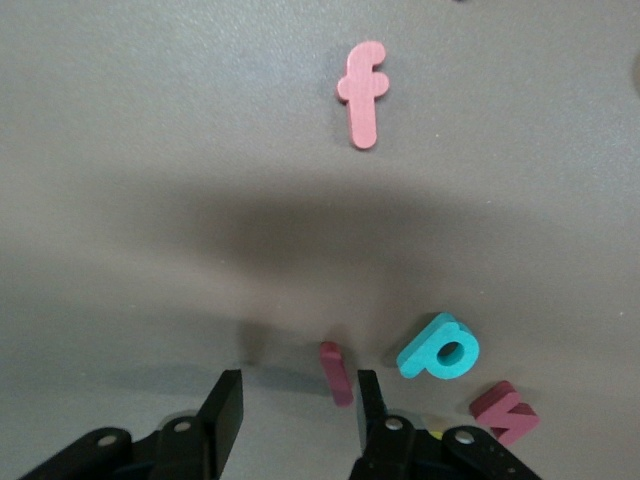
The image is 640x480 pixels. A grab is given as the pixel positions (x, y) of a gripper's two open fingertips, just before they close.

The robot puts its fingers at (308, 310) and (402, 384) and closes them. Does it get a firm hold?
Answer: No

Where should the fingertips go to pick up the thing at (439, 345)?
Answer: [[399, 320], [474, 379]]

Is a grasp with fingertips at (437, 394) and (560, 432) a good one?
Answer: Yes

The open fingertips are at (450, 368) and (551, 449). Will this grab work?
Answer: No

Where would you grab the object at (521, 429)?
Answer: [[485, 379], [518, 442]]

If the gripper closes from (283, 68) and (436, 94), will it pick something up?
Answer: Yes

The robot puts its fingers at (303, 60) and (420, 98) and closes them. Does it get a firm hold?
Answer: Yes

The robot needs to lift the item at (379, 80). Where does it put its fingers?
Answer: [[309, 84], [407, 106]]

